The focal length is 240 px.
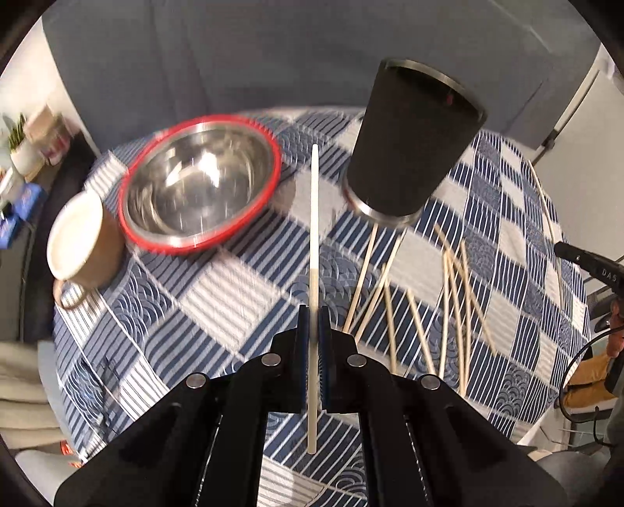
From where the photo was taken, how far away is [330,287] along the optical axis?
0.826ft

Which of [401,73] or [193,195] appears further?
[193,195]

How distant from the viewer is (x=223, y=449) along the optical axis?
0.040 m

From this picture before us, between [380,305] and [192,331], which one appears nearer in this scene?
[192,331]

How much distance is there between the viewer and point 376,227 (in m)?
0.287

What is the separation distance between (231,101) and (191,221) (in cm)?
21.6

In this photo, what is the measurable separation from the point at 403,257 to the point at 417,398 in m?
0.231

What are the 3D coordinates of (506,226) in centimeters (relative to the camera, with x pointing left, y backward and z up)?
(-34.6, -32.0, 4.8)

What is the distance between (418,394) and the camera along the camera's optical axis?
0.061 metres

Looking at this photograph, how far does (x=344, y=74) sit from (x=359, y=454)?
1.660 ft

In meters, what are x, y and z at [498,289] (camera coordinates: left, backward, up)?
(-0.274, -0.270, -0.051)

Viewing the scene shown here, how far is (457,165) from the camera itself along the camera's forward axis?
1.186 feet

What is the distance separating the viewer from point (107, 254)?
7.76 inches

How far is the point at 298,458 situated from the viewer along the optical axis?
0.573 ft

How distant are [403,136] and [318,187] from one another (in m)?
0.140

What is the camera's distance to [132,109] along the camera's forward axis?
25.5cm

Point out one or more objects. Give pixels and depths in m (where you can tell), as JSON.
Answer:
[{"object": "black cup", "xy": [410, 144], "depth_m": 0.186}, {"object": "beige mug", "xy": [81, 242]}, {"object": "pale wooden chopstick", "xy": [314, 233]}]

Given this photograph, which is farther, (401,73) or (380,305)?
(380,305)
